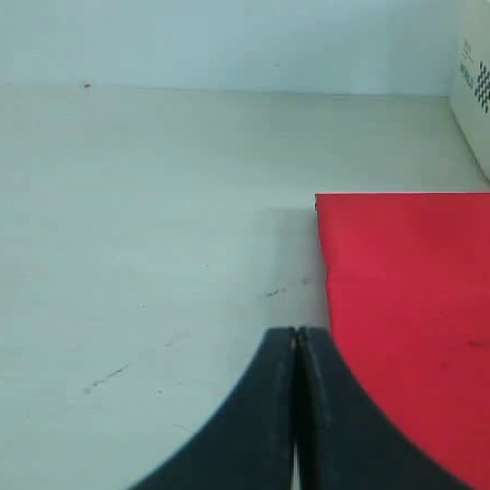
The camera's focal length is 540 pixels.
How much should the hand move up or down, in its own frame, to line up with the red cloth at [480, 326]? 11.2 cm down
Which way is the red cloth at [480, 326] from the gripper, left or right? right
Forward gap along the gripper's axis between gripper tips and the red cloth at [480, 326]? about 20.1 cm
